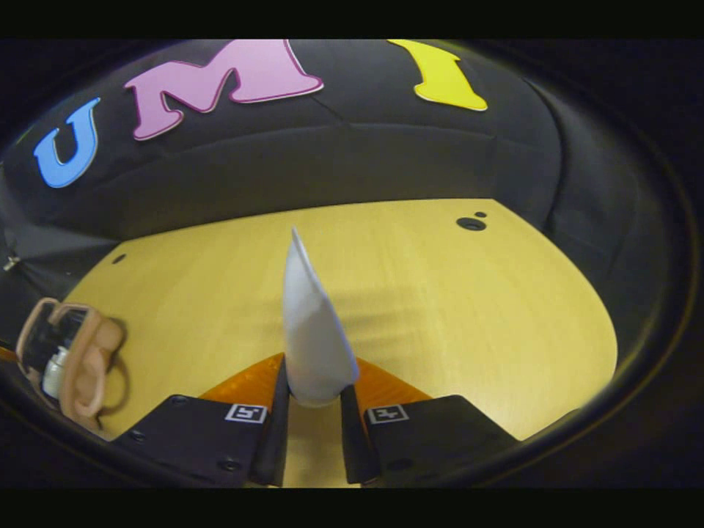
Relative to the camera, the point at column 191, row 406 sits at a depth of 2 inches.
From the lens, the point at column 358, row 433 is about 2 inches away.
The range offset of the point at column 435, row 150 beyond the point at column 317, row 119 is 3 inches.
